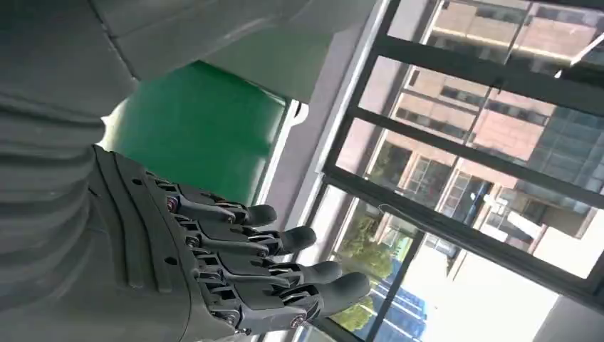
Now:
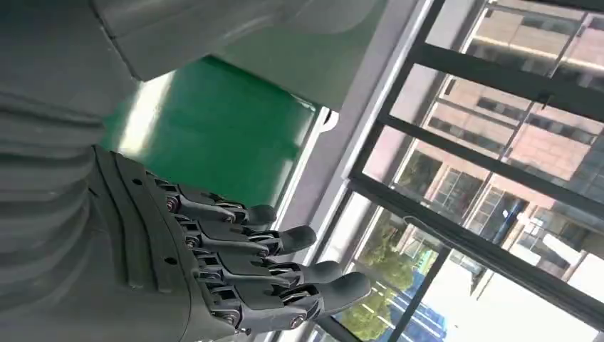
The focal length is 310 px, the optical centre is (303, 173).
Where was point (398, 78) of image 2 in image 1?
[364, 70]
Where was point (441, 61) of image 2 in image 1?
[404, 53]
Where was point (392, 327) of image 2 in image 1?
[375, 314]
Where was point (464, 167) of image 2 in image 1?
[433, 155]
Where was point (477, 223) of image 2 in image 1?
[448, 207]
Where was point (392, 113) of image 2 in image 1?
[360, 106]
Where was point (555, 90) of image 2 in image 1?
[509, 76]
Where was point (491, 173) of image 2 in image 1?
[457, 158]
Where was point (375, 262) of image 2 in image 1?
[355, 254]
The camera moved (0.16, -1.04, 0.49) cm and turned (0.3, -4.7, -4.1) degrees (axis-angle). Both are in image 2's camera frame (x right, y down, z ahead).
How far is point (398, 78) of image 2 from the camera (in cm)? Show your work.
In image 1: (364, 70)
Lens distortion: small
Without the rotation = (364, 70) rotated by (-0.3, 4.7, 4.1) degrees = (398, 75)
Disparity in y = 75 - 78 = -3 px, too small to triangulate
Depth by eye ≈ 240.6 cm
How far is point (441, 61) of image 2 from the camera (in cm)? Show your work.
In image 1: (404, 53)
Lens distortion: small
Without the rotation = (404, 53) rotated by (-0.3, 4.7, 4.1) degrees = (441, 60)
Disparity in y = 60 - 61 = -1 px, too small to triangulate
Depth by eye ≈ 232.5 cm
